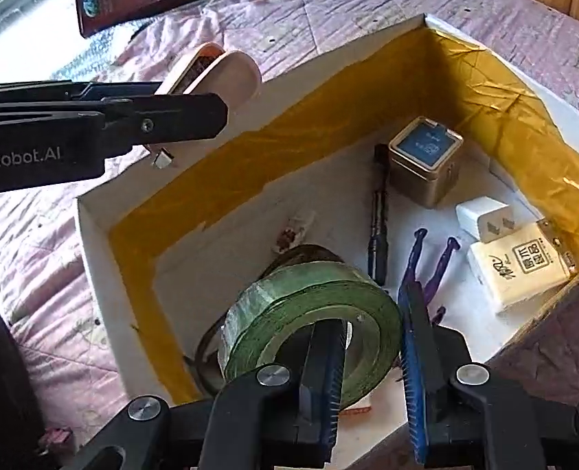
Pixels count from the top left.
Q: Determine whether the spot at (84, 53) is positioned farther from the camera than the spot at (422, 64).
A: yep
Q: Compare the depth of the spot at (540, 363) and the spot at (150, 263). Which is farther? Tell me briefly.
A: The spot at (150, 263) is more distant.
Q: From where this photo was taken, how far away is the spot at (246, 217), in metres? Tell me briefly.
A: I'd estimate 0.36 metres.
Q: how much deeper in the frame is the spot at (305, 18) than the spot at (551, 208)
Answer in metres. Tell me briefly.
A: That's about 0.26 metres.
